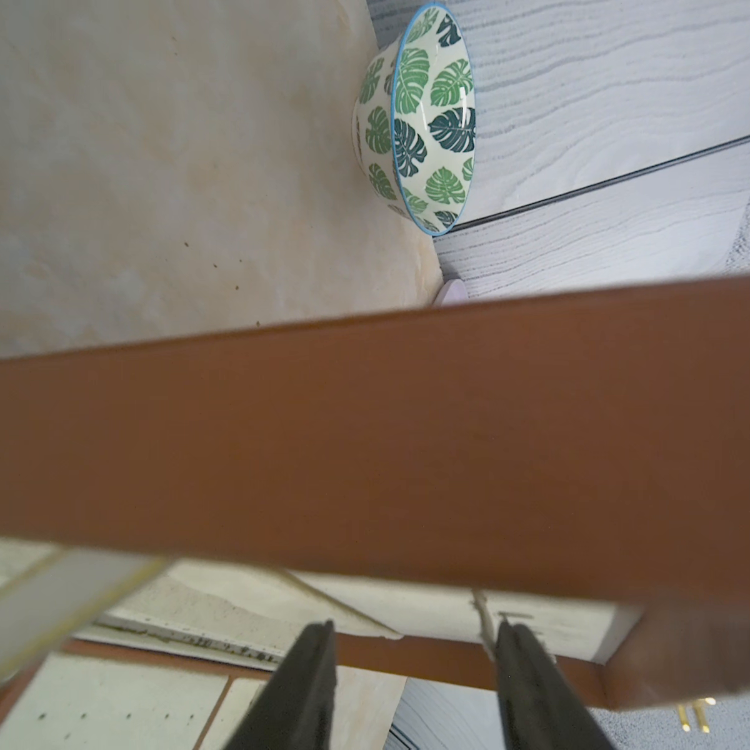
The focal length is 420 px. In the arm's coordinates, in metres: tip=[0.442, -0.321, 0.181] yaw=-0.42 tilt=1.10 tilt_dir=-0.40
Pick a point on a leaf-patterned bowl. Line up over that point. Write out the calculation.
Leaf-patterned bowl: pixel (415, 105)
Spot straight below the gripper: (35, 451)
Gap right in the picture ≈ 0.253 m
Gap up in the picture ≈ 0.132 m
Picture right, in the arm's axes = (cos(yaw), sin(yaw)) = (cos(-0.42), sin(-0.42)) = (0.913, -0.408)
Picture up, in the arm's axes = (-sin(yaw), cos(yaw)) = (0.408, 0.913)
Move = gap right · picture right + gap up · picture up = 0.253 · (0.913, -0.408) + 0.132 · (0.408, 0.913) = (0.285, 0.017) m
New position = tip + move = (0.442, -0.321) + (0.285, 0.017) = (0.727, -0.304) m
Length of the move = √(0.285² + 0.017²) = 0.286 m
Lined up already (within 0.02 m)? 0.286 ≥ 0.02, so no
